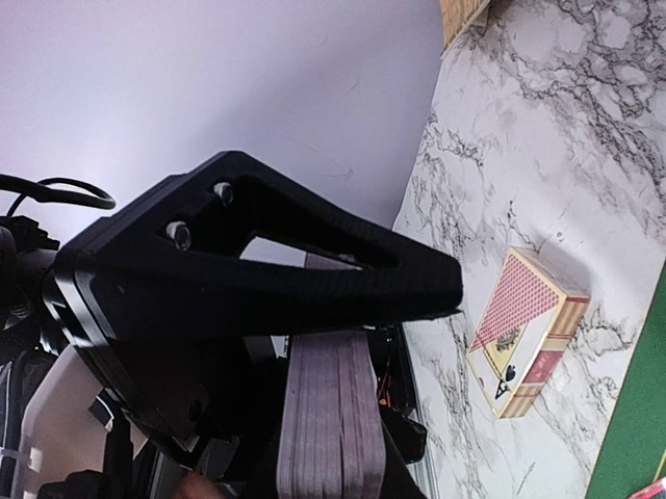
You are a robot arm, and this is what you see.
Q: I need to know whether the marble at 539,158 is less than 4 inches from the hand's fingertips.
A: No.
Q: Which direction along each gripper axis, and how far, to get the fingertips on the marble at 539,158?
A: 5.8 inches to the right, 2.0 inches up, 6.1 inches forward.
